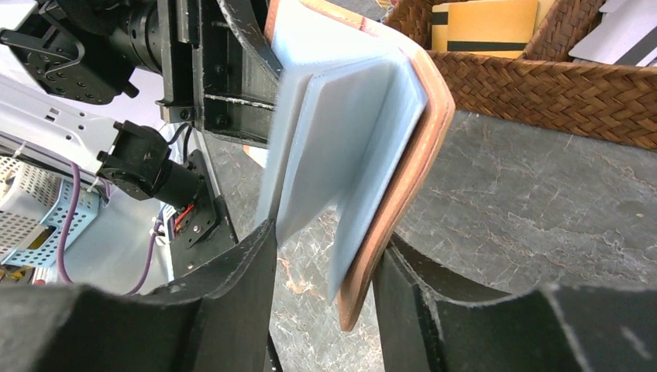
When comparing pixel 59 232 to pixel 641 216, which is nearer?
pixel 641 216

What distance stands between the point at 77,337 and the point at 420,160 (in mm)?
88

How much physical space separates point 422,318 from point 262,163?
16.95 inches

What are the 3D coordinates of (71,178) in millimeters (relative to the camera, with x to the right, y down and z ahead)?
(-555, -18, 722)

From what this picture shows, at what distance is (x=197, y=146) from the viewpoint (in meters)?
0.62

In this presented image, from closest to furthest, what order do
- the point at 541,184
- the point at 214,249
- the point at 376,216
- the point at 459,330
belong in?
the point at 459,330, the point at 376,216, the point at 541,184, the point at 214,249

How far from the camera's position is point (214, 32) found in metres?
0.18

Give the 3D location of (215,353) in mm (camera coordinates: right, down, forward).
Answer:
(-22, 33, 66)

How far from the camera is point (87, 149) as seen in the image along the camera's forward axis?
0.40 m

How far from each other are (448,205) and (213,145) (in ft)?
1.44

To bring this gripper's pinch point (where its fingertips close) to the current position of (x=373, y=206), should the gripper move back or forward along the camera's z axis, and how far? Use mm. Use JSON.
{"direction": "back", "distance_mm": 38}

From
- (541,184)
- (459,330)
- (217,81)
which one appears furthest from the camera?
(541,184)

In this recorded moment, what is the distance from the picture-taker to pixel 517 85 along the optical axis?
0.25m

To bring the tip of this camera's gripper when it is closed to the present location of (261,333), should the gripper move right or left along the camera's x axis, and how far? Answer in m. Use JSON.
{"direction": "left", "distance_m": 0.020}

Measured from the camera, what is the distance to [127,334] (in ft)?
0.14

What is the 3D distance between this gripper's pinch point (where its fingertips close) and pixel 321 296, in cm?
19.9

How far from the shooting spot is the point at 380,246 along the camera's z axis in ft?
0.37

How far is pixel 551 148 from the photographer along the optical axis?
268 mm

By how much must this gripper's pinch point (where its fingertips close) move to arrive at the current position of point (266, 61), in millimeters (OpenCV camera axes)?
(-29, -82, 23)

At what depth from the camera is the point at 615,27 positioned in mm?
261

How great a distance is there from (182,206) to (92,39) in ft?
1.02

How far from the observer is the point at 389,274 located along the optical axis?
10.2 centimetres

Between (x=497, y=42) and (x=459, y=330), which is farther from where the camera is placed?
(x=497, y=42)

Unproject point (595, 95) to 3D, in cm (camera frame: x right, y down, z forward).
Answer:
(17.5, -5.9, 21.6)

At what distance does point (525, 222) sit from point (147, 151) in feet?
1.46

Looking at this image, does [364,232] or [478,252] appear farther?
[478,252]

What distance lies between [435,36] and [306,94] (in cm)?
32.4
